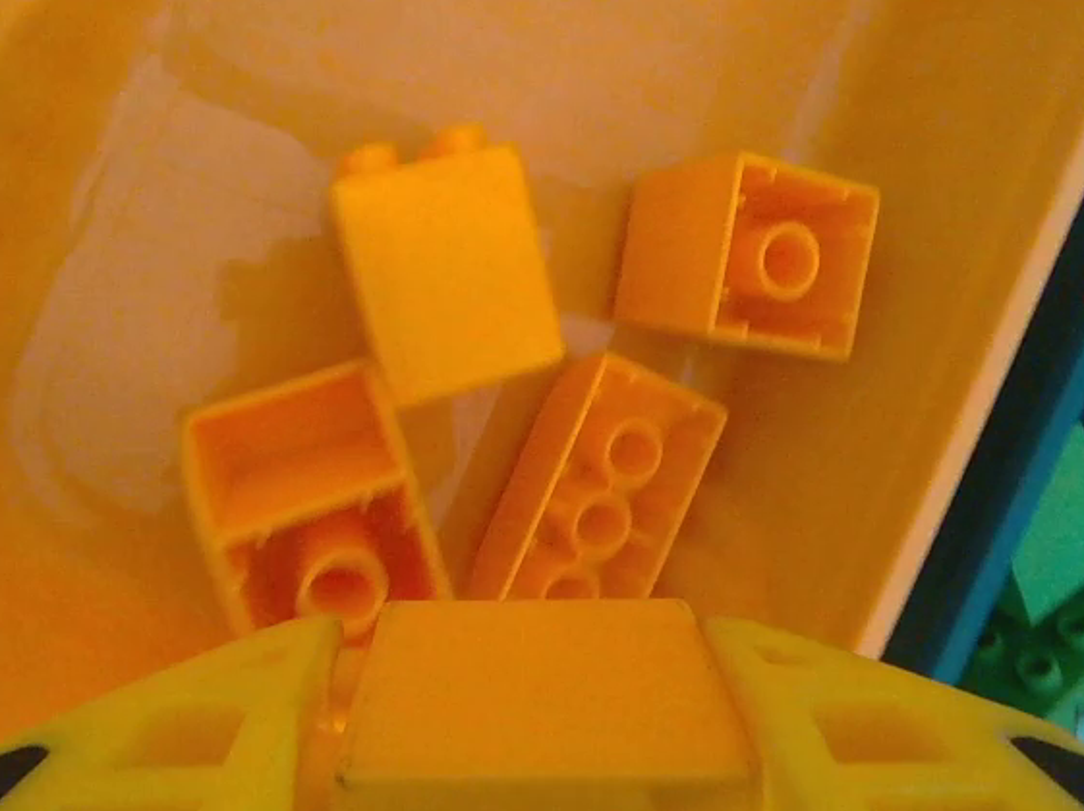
Viewed upside down, would the yellow lego at (437,228) look higher in the photo than the green lego at (1073,671)?
1) no 2) yes
1) no
Suppose a gust pushed the green lego at (1073,671) rightward in the camera's view. Would that bring it nearer to the yellow lego at (437,228) side to side?
1) no 2) yes
1) no
If the hand sits mid-frame, which side of it, right or left, has less room to spare because of the green lego at (1073,671)?
1) right 2) left
1) right
For which would a laser rangefinder at the camera measure a shorter light flight time: the yellow lego at (437,228) or the green lego at (1073,671)?
1) the green lego 2) the yellow lego
2) the yellow lego
